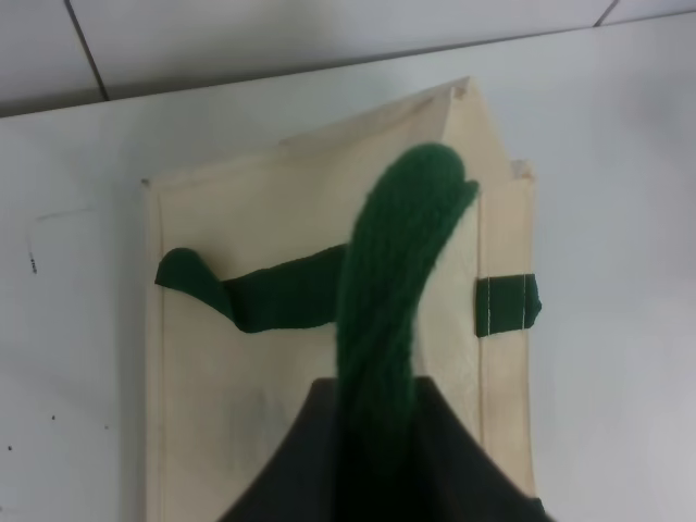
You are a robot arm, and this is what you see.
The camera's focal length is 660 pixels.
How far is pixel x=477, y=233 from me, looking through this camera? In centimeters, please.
49.1 centimeters.

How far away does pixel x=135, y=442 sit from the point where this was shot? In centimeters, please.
44.7 centimeters.

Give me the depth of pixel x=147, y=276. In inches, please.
18.5 inches.

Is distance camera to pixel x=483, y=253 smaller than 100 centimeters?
Yes.

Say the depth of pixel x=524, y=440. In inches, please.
18.7 inches.

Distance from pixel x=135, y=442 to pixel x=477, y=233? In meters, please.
0.281 meters.

